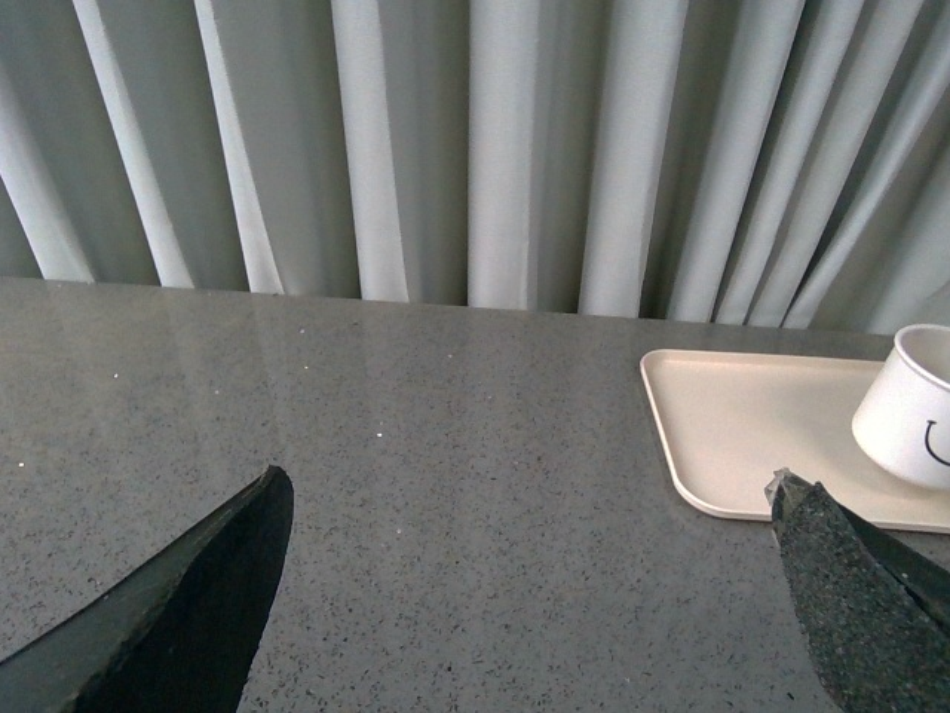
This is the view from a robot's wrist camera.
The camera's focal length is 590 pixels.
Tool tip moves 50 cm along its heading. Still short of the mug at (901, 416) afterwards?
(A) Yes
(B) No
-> (B)
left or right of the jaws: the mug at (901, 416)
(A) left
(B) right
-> (B)
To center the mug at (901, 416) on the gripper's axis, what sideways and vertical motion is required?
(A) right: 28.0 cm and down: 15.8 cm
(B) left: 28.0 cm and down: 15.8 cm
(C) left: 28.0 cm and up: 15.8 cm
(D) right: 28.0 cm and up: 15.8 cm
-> (A)
